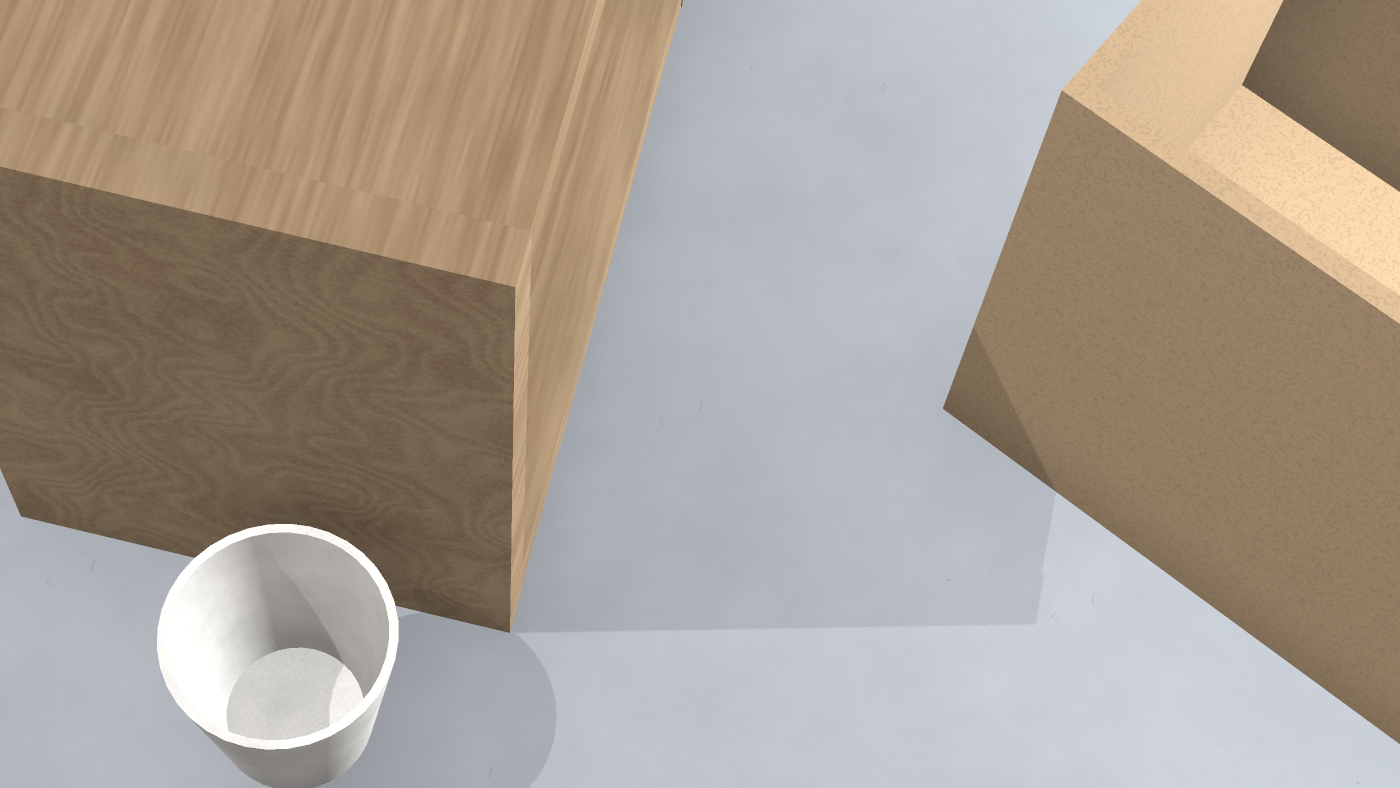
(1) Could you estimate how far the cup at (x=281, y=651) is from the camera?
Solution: 879 mm
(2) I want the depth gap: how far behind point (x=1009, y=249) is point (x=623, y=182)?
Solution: 125 mm
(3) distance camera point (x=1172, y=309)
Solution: 791 mm
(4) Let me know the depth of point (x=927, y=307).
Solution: 961 mm
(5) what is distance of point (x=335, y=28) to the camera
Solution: 689 mm
